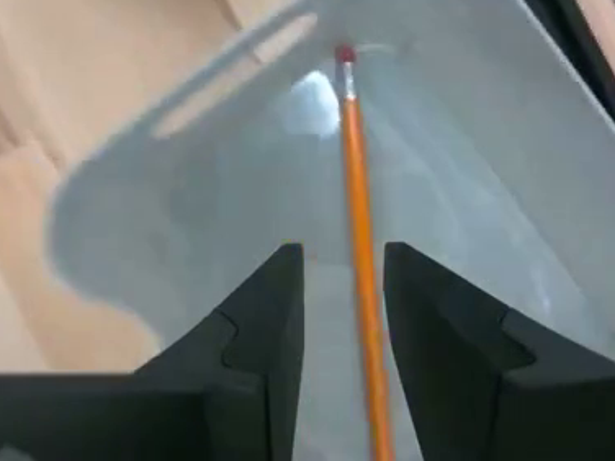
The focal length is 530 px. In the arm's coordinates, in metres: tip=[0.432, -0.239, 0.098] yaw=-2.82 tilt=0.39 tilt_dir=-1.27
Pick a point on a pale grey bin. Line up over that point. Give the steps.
Pale grey bin: at (514, 188)
Where the gripper would land: (317, 224)
Offset right in the image: about 0.079 m
Offset up in the image: about 0.015 m
Image right, in the arm's axes = (cos(yaw), sin(yaw)) = (cos(-2.82), sin(-2.82)) = (-0.949, -0.316)
Image up, in the arm's axes = (-sin(yaw), cos(yaw)) = (0.316, -0.949)
Move = offset right * image right + offset up * image up = 0.079 * (-0.949, -0.316) + 0.015 * (0.316, -0.949) = (-0.070, -0.039) m
Goal = tip + move = (0.432, -0.239) + (-0.070, -0.039) = (0.362, -0.278) m
Distance to move = sqrt((-0.070)^2 + (-0.039)^2) = 0.080 m
Already lined up (within 0.02 m)? 0.080 >= 0.02, so no
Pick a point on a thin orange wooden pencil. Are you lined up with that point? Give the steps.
Thin orange wooden pencil: at (354, 151)
Where the gripper would land: (317, 224)
Offset right in the image: about 0.014 m
Offset up in the image: about 0.029 m
Image right, in the arm's axes = (cos(yaw), sin(yaw)) = (cos(-2.82), sin(-2.82)) = (-0.949, -0.316)
Image up, in the arm's axes = (-sin(yaw), cos(yaw)) = (0.316, -0.949)
Move = offset right * image right + offset up * image up = 0.014 * (-0.949, -0.316) + 0.029 * (0.316, -0.949) = (-0.004, -0.032) m
Goal = tip + move = (0.432, -0.239) + (-0.004, -0.032) = (0.428, -0.271) m
Distance to move = sqrt((-0.004)^2 + (-0.032)^2) = 0.032 m
Lined up (within 0.02 m)? 0.032 >= 0.02, so no
